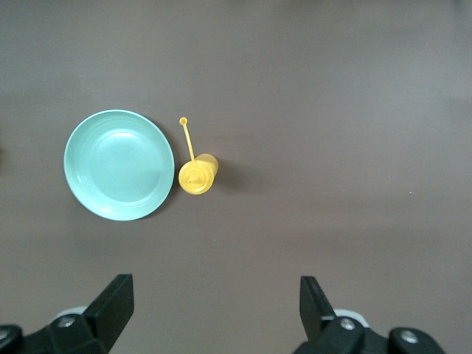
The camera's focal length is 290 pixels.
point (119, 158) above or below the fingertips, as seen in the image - above
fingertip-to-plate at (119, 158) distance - 427 millimeters
